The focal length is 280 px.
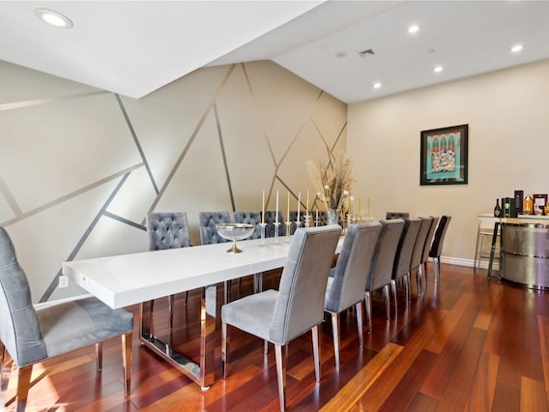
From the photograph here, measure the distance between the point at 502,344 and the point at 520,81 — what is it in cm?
449

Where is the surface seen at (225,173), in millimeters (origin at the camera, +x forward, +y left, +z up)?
(4157, 711, 475)

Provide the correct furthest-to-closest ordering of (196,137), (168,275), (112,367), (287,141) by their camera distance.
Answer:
(287,141) > (196,137) > (112,367) > (168,275)

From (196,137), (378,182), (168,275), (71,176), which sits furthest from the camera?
(378,182)

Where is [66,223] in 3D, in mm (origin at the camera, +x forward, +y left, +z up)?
(2830, 2036, -175)

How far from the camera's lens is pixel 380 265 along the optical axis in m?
2.35

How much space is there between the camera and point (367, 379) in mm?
1734

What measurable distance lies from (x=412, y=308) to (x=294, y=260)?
2.24 m

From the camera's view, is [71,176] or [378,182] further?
[378,182]

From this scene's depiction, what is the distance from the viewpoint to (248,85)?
442 centimetres

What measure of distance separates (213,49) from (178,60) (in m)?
0.34

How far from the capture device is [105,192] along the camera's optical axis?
10.1 feet

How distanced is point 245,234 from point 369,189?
185 inches

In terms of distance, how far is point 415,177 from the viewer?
5547mm

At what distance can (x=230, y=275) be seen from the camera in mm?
1604

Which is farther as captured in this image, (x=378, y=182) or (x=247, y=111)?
(x=378, y=182)

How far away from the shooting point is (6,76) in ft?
8.22

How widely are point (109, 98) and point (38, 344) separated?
102 inches

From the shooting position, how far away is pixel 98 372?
5.95 feet

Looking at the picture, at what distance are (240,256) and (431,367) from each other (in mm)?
1492

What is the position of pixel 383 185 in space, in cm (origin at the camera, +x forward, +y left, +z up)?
(599, -235, 45)

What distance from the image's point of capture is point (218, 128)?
4.05 metres

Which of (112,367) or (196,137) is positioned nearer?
(112,367)
